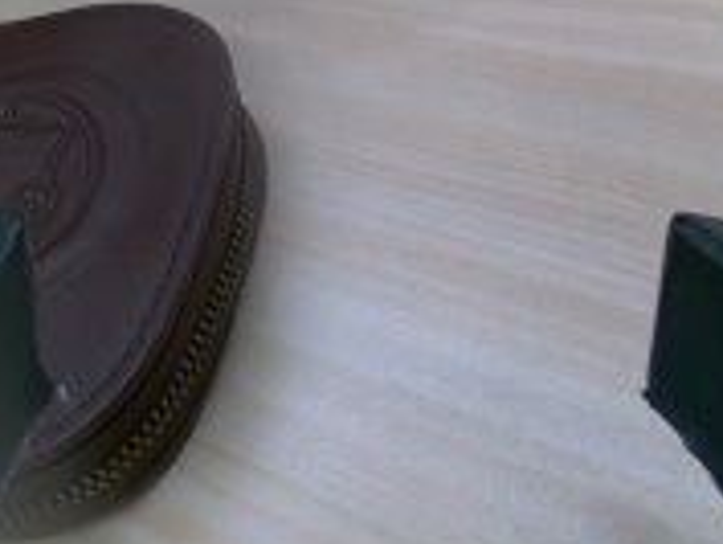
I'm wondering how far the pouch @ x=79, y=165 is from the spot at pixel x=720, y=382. 11.9 cm
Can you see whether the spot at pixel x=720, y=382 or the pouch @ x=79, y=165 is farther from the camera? The pouch @ x=79, y=165
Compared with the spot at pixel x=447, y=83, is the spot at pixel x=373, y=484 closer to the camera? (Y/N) Y
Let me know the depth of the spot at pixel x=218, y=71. 17.0 cm
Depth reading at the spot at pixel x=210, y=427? 16.3 cm
